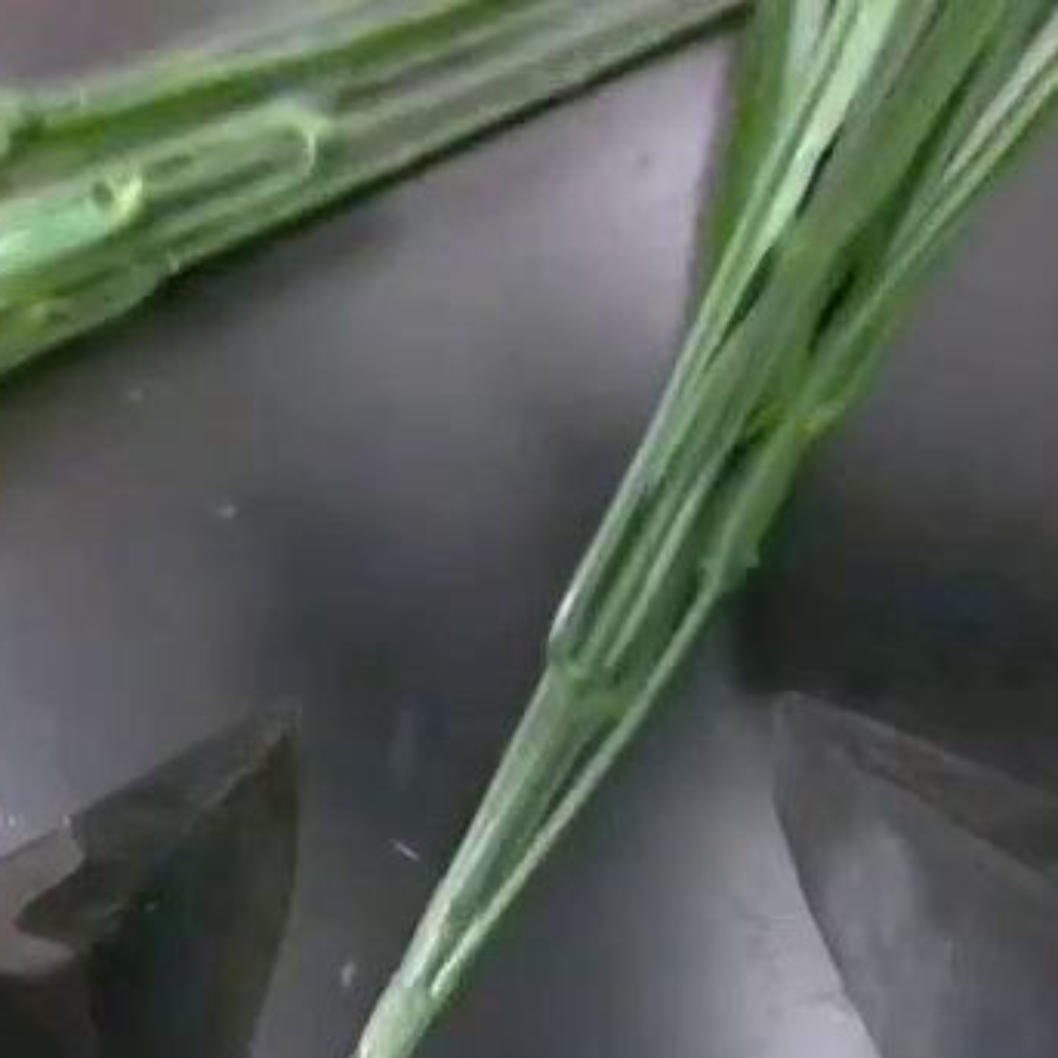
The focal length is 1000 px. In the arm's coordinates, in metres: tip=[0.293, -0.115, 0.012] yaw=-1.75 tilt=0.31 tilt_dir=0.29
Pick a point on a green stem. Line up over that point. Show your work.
Green stem: pixel (529, 772)
Where the gripper would land: (558, 708)
Error right in the picture: about -0.003 m
Error up in the picture: about -0.009 m
Picture right, in the arm's axes = (cos(yaw), sin(yaw)) = (cos(-1.75), sin(-1.75)) = (-0.178, -0.984)
Picture up, in the arm's axes = (-sin(yaw), cos(yaw)) = (0.984, -0.178)
Move = error right * picture right + error up * picture up = -0.003 * (-0.178, -0.984) + (-0.009) * (0.984, -0.178) = (-0.008, 0.005) m
Target = tip + move = (0.293, -0.115) + (-0.008, 0.005) = (0.285, -0.110) m
Distance to move = sqrt((-0.008)^2 + 0.005^2) = 0.009 m
Lined up before moving (within 0.02 m)? 0.009 < 0.02, so yes
